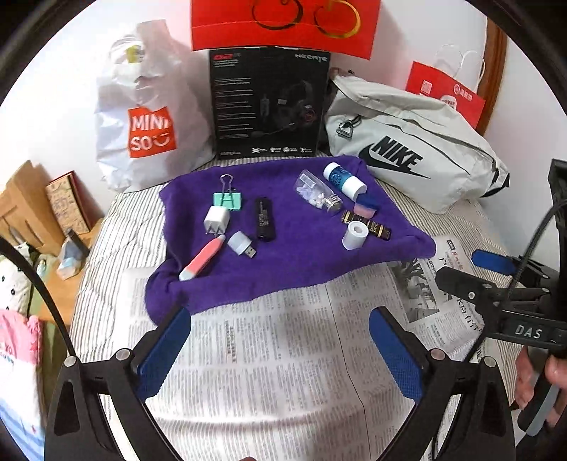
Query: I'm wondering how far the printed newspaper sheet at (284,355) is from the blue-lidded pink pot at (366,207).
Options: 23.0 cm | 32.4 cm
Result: 23.0 cm
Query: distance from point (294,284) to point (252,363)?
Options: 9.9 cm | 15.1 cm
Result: 9.9 cm
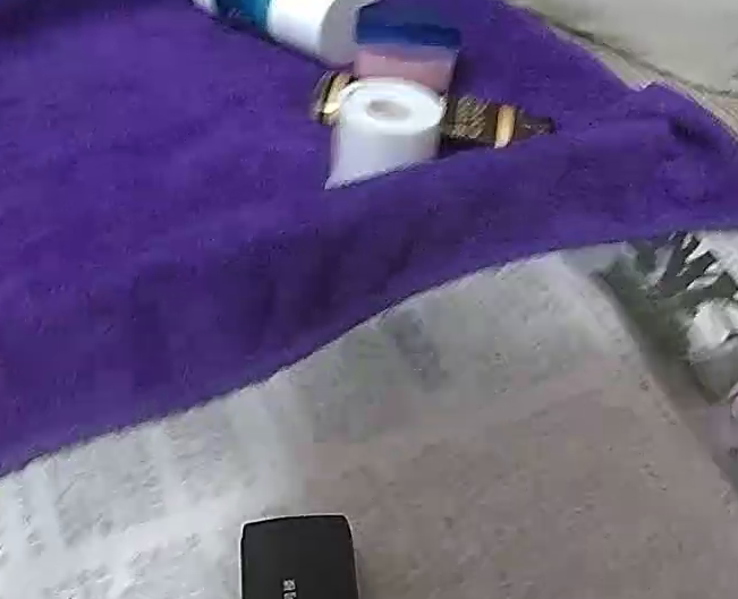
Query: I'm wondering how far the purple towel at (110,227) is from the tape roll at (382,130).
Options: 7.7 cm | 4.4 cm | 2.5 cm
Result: 7.7 cm
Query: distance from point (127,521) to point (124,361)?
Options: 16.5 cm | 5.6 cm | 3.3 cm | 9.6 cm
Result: 3.3 cm
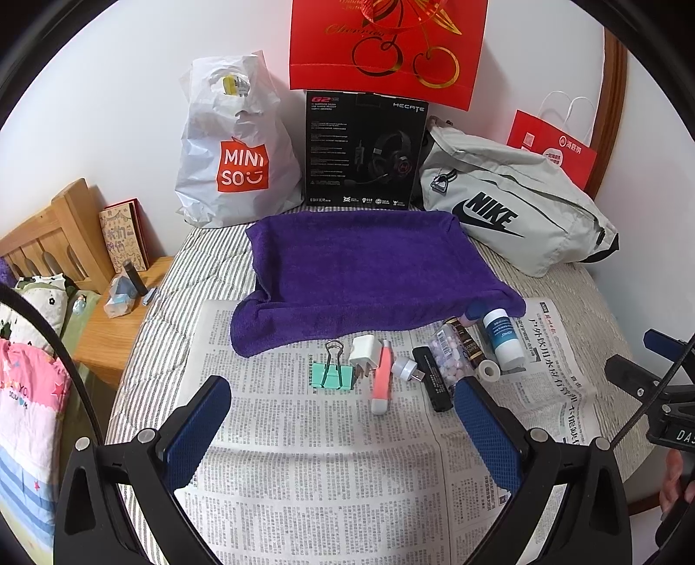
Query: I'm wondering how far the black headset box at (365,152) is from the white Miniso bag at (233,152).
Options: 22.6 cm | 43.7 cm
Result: 22.6 cm
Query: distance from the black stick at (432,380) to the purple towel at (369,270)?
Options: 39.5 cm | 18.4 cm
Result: 18.4 cm
